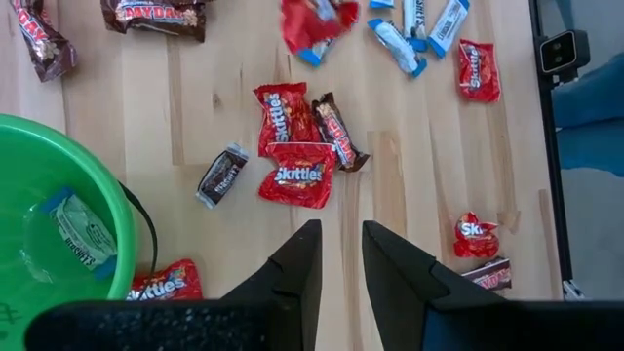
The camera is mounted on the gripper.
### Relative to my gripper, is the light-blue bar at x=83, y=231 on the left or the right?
left

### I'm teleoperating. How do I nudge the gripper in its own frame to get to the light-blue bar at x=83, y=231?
0.220 m to the left; 0.086 m down; 0.152 m forward

